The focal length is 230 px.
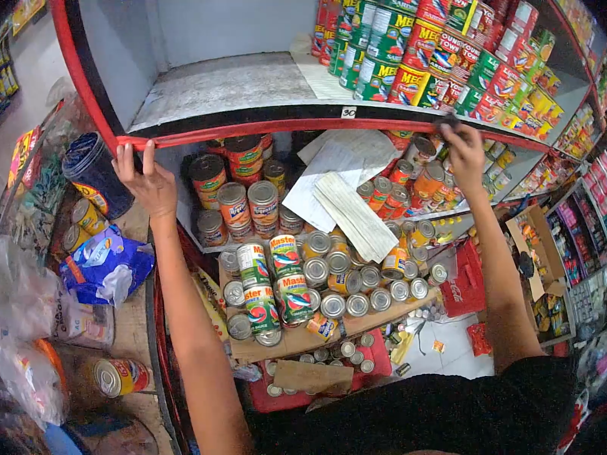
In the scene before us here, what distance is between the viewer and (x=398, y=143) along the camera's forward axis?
54.4cm

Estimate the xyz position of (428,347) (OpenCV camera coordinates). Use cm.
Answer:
(81.8, 78.2, 121.8)

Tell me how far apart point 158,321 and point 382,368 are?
829 millimetres

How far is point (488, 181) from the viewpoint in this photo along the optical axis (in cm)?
75.0

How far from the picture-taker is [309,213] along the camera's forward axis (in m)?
0.50

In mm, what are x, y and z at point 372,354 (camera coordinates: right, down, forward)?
(278, 511, 807)

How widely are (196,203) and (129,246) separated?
0.899 ft

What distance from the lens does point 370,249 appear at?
464mm

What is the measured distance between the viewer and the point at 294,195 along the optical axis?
0.51m

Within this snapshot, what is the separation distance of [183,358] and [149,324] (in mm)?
107

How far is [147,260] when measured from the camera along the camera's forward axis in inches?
12.31

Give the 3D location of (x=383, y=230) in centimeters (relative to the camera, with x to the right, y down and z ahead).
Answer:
(17.1, 0.7, 48.2)

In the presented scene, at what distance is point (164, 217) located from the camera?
0.32 metres

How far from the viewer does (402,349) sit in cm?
122.2

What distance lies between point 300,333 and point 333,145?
43.5 centimetres

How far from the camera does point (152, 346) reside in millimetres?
269

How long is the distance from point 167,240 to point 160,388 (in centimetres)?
23.4
